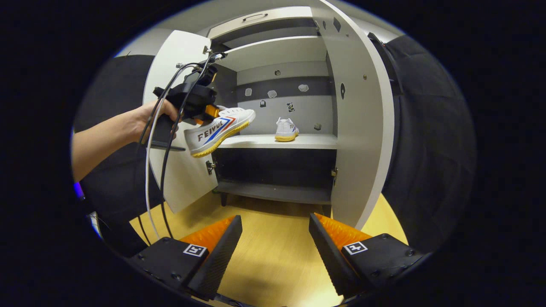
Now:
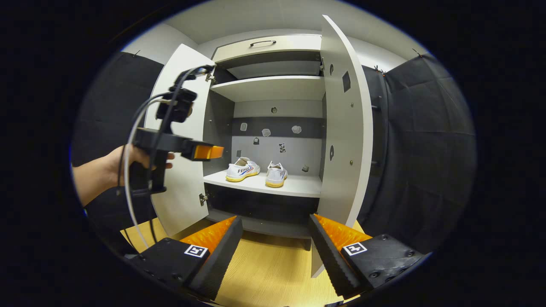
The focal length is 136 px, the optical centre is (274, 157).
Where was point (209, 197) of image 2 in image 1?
[217, 165]
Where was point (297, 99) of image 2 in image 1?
[299, 61]
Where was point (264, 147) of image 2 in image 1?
[271, 109]
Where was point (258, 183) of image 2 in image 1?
[267, 140]
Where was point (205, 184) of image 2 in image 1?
[212, 151]
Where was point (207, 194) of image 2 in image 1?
[215, 162]
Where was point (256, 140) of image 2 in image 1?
[262, 103]
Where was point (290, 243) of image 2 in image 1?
[308, 211]
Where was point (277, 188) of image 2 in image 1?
[289, 141]
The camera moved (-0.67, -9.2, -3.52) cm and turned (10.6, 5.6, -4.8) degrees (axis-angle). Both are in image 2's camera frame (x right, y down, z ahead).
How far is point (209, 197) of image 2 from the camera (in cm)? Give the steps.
Same point in image 1: (217, 165)
Lens distortion: too large to triangulate
Depth ≈ 54.7 cm
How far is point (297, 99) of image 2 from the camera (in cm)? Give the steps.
Same point in image 1: (299, 61)
Lens distortion: too large to triangulate
Depth ≈ 66.2 cm
